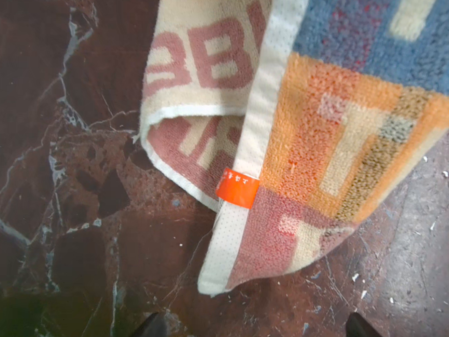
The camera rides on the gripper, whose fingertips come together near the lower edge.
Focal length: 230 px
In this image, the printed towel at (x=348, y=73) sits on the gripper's right.
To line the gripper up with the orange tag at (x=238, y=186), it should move 1cm left and 4cm up.
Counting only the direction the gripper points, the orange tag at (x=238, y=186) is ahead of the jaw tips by 4cm.
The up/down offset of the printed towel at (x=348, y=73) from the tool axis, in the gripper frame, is 9cm up.
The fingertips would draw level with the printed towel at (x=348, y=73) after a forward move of 3cm.
